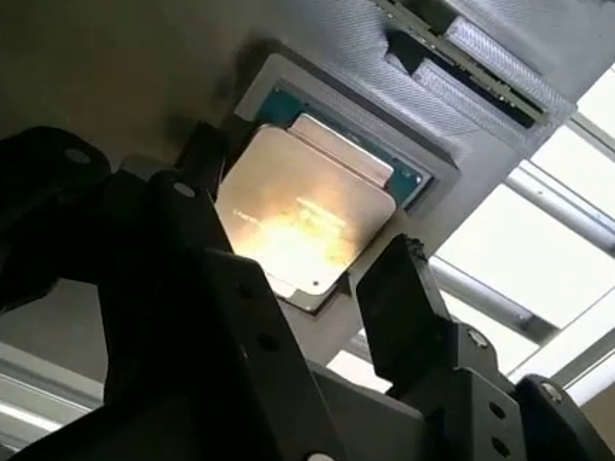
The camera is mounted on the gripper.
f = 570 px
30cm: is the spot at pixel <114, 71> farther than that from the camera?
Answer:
nope
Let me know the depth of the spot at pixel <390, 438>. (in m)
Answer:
Depth: 0.085m.
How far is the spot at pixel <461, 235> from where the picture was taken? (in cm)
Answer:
The camera is 17.7cm from the spot at pixel <461, 235>.
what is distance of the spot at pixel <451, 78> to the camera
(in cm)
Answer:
11.8cm, roughly.
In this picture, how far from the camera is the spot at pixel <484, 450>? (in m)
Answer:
Looks like 0.082m.
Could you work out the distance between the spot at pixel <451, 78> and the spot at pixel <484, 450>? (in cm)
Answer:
7.2cm or so.
